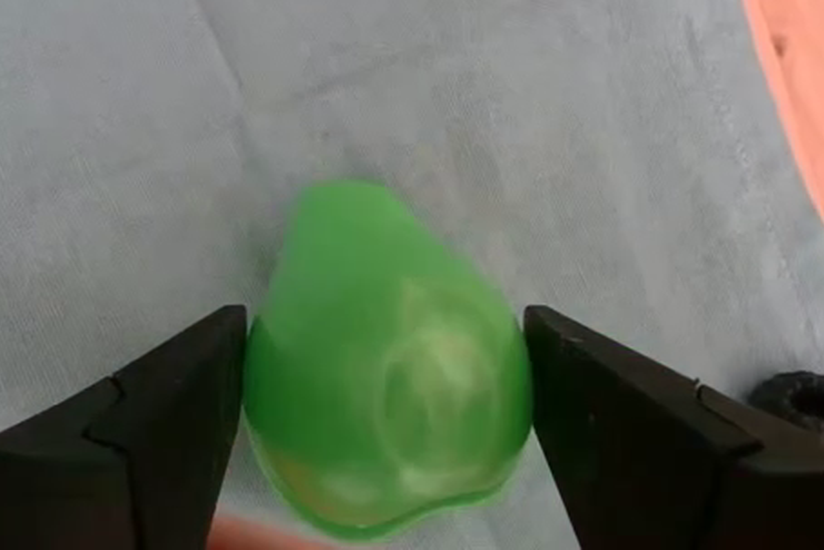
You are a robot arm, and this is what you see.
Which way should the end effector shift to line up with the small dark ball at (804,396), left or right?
right
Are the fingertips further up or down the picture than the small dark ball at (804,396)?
Up.
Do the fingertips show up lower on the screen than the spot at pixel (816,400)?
No.
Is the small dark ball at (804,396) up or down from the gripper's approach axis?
Down.
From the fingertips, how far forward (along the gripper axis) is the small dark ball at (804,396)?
Approx. 0.5in.
